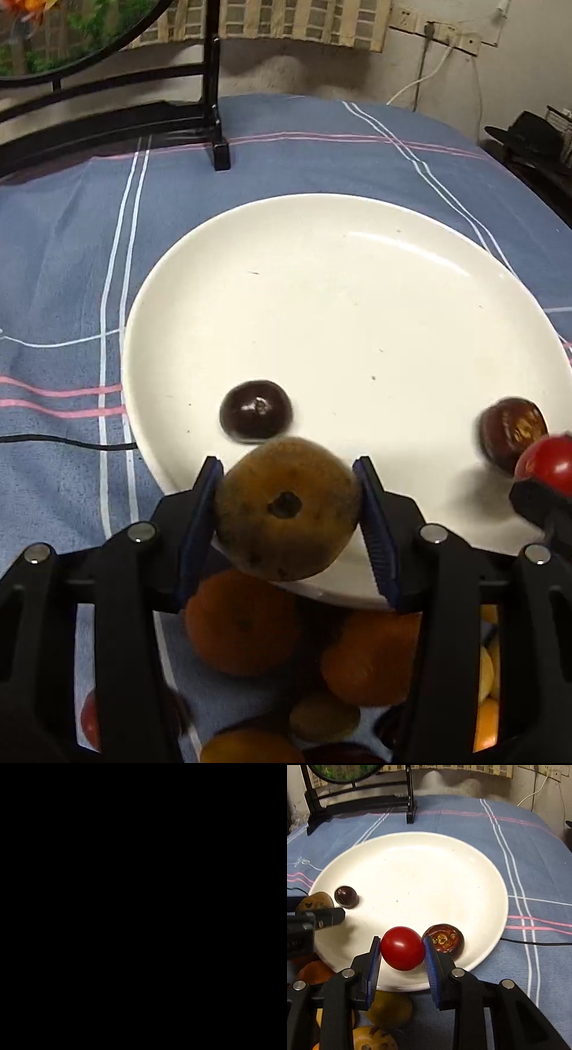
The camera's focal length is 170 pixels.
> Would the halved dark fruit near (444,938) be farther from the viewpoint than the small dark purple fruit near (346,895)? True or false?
False
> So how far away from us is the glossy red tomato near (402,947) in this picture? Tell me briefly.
Roughly 10 cm from the viewpoint.
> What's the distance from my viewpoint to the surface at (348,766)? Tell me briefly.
Roughly 31 cm.
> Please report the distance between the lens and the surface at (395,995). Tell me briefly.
Roughly 12 cm.
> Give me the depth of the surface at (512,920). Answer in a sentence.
That's 19 cm.
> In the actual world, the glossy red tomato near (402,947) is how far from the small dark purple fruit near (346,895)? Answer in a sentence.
It comes to 13 cm.
